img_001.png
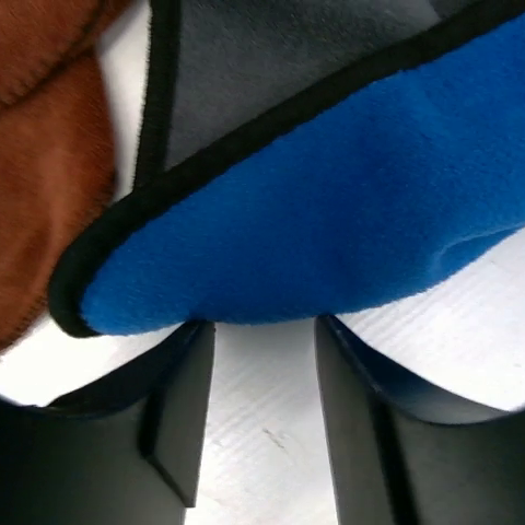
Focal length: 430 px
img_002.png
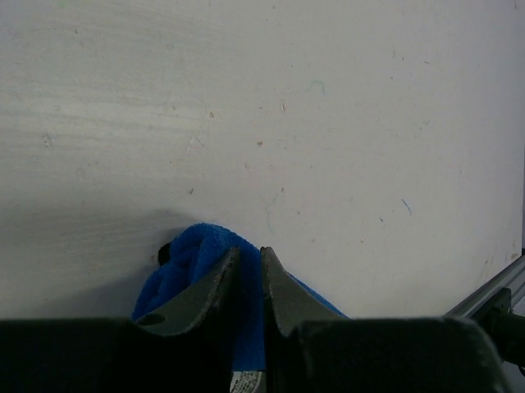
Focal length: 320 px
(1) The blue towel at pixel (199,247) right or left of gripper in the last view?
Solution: left
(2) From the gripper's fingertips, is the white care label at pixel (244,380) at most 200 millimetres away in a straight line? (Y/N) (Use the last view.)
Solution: Y
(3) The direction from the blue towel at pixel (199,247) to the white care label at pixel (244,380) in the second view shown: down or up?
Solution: down
